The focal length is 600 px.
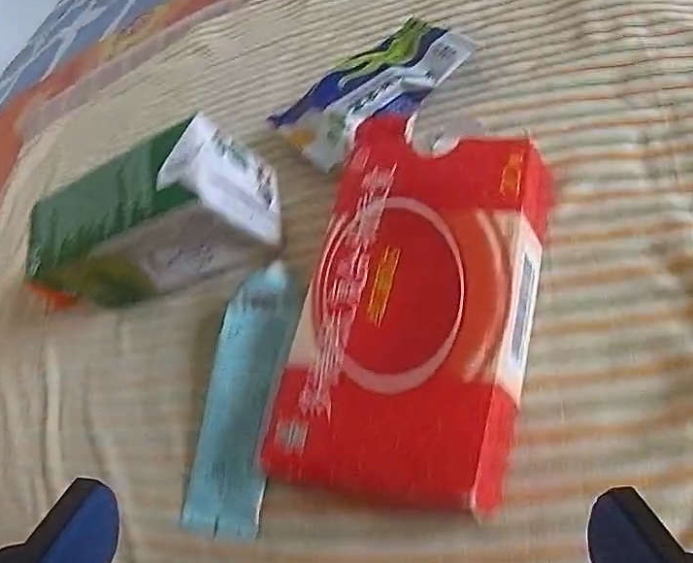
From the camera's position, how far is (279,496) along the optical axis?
0.662 ft

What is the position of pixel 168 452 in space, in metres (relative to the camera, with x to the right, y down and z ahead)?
(-0.075, 0.071, 0.234)

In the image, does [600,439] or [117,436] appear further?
[117,436]

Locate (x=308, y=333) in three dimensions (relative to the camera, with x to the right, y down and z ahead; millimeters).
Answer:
(-13, 18, 207)

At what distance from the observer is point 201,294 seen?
0.905 feet

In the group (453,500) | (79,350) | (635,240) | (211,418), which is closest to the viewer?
(453,500)

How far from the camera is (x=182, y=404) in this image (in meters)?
0.245

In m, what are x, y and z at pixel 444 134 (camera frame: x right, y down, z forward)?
(0.043, -0.065, 0.254)

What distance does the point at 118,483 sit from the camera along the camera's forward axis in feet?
0.779

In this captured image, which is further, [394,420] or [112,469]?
[112,469]

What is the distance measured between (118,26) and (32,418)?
2.017 ft

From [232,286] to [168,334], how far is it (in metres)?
0.039

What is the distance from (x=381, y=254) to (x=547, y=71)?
0.420ft

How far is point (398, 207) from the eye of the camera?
0.217m

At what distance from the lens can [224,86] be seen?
0.372m

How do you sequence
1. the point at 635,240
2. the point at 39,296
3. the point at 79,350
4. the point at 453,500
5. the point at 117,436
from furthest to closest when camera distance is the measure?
the point at 39,296, the point at 79,350, the point at 117,436, the point at 635,240, the point at 453,500

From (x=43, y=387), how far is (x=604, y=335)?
282mm

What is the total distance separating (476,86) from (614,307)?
5.26 inches

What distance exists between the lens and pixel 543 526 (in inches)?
6.28

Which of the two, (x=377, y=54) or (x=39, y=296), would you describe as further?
(x=39, y=296)

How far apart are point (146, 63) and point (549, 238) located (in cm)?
38.5

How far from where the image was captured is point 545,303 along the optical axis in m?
0.198

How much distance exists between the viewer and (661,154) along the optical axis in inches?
8.17
